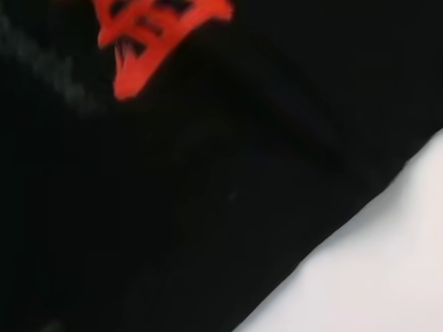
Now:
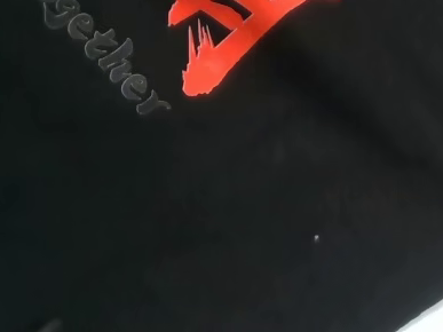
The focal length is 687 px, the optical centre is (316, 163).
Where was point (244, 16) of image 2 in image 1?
[158, 35]
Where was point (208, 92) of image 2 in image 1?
[134, 95]
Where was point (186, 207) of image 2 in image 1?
[124, 186]
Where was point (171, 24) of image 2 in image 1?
[100, 45]
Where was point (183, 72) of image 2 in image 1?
[113, 82]
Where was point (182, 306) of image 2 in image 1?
[128, 264]
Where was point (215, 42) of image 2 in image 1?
[137, 56]
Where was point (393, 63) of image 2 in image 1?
[273, 63]
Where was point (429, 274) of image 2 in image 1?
[317, 218]
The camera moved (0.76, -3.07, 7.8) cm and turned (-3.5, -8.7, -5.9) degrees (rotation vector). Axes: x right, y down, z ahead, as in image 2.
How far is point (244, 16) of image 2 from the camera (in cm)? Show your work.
Match in image 1: (158, 35)
Lens distortion: small
Corrected for the turn = (158, 35) rotated by (3.5, 8.7, 5.9) degrees = (279, -16)
Parallax in x = 279 - 244 = 35 px
Pixels from centre = 279 - 316 = -37 px
Depth = (focal length × move right - pixels from centre × move ahead) / parallax = (687 × 0.76 - (-37) × 7.8) / 35 = (522.12 - (-288.6)) / 35 = 810.72 / 35 = 23.2 cm
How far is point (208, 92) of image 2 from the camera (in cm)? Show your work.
Match in image 1: (134, 95)
Lens distortion: small
Corrected for the turn = (134, 95) rotated by (3.5, 8.7, 5.9) degrees = (251, 42)
Parallax in y = 42 - 92 = -50 px
Pixels from centre = 42 - 163 = -121 px
Depth = (focal length × move down - pixels from centre × move ahead) / parallax = (687 × (-3.07) - (-121) × 7.8) / (-50) = (-2109.09 - (-943.8)) / (-50) = -1165.29 / (-50) = 23.3 cm
